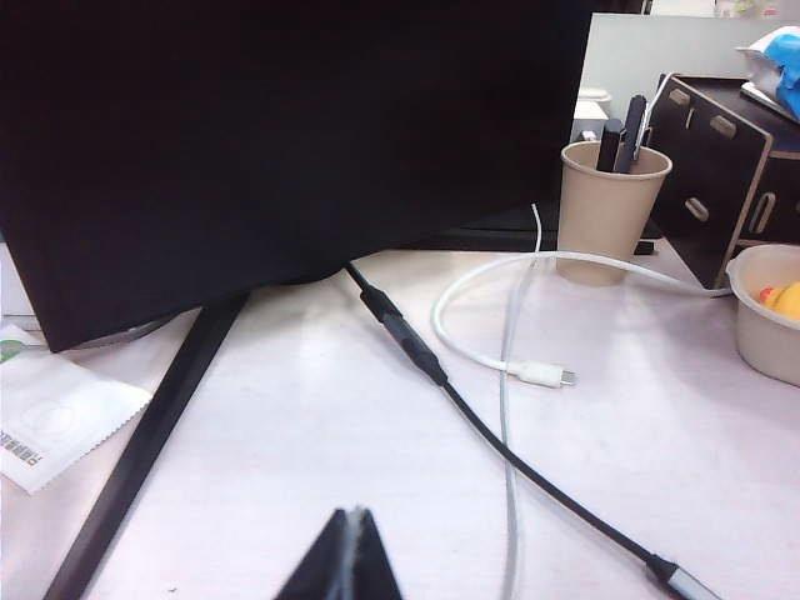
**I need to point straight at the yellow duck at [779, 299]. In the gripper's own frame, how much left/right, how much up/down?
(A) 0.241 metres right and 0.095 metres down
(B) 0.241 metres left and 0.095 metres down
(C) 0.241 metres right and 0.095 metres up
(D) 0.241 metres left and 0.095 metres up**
A

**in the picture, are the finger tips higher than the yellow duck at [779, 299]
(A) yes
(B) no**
B

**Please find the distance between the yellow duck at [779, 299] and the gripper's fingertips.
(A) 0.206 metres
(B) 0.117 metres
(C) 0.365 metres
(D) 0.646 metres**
C

